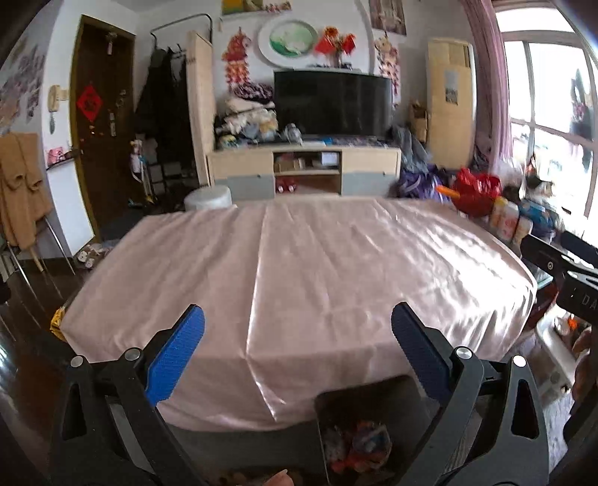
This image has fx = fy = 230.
- Which sits in front relative to the camera, the surface at (x=403, y=392) or the surface at (x=187, y=315)? Use a full sentence.
- For the surface at (x=403, y=392) versus the surface at (x=187, y=315), closer to the camera is the surface at (x=187, y=315).
- Tell me the distance from the viewpoint to the surface at (x=230, y=350). Use a full sentence.
- Measured from the camera, the surface at (x=230, y=350) is 26.0 centimetres away.
- Tell me how far it is between the surface at (x=403, y=392) and the surface at (x=307, y=86). Use a full sentence.
- The Euclidean distance from the surface at (x=403, y=392) to the surface at (x=307, y=86) measures 208.4 centimetres.
- What is the depth value of the surface at (x=282, y=266)? Use a full sentence.
- The z-distance from the camera to the surface at (x=282, y=266) is 42.0 centimetres.
- I need to know if the surface at (x=392, y=234) is closer than 110 centimetres to the camera.
- yes
- From the camera's point of view, is the surface at (x=307, y=86) or the surface at (x=395, y=215) farther away? Use a full sentence.
- Between the surface at (x=395, y=215) and the surface at (x=307, y=86), the more distant from the lens is the surface at (x=307, y=86).
